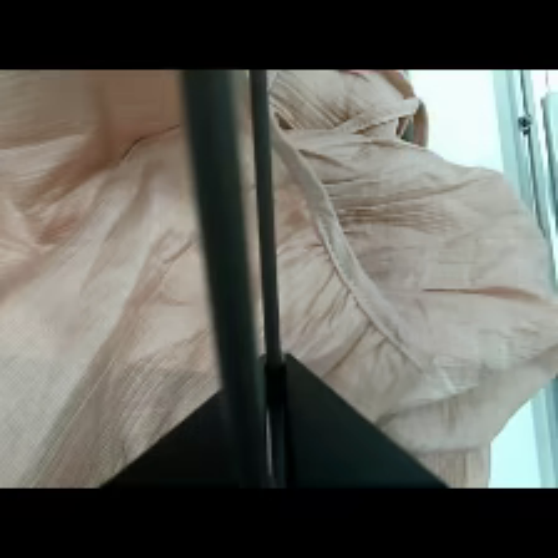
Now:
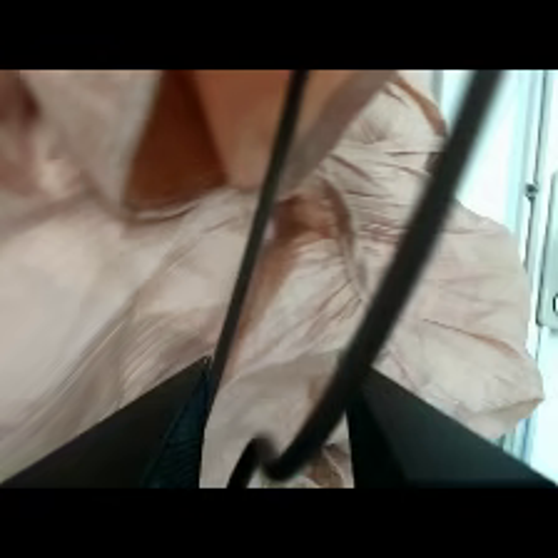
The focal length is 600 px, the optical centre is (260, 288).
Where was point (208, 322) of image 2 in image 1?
[194, 352]
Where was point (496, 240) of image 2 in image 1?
[490, 187]
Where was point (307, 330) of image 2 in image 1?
[299, 334]
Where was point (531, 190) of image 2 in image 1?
[525, 123]
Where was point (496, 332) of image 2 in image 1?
[510, 282]
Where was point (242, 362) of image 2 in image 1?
hidden
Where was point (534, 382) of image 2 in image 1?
out of view
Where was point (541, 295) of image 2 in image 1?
out of view
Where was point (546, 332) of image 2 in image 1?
out of view
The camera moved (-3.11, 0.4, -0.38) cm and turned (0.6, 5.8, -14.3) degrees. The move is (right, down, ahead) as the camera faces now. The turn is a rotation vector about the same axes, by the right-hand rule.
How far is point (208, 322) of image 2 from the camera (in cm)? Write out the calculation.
Match in image 1: (194, 352)
Lens distortion: small
With the camera's turn undone = (194, 352) rotated by (-0.6, -5.8, 14.3) degrees = (117, 333)
Shift in x = 117 - 208 = -91 px
Pixels from centre = 117 - 260 = -143 px
Depth = (focal length × move right - pixels from centre × move ahead) / shift = (600 × (-3.11) - (-143) × (-0.38)) / (-91) = (-1866 - 54.34) / (-91) = -1920.34 / (-91) = 21.1 cm
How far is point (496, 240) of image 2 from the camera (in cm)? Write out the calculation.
Match in image 1: (490, 187)
Lens distortion: small
With the camera's turn undone = (490, 187) rotated by (-0.6, -5.8, 14.3) degrees = (439, 247)
Shift in x = 439 - 496 = -57 px
Pixels from centre = 439 - 260 = 179 px
Depth = (focal length × move right - pixels from centre × move ahead) / shift = (600 × (-3.11) - 179 × (-0.38)) / (-57) = (-1866 - (-68.02)) / (-57) = -1797.98 / (-57) = 31.5 cm
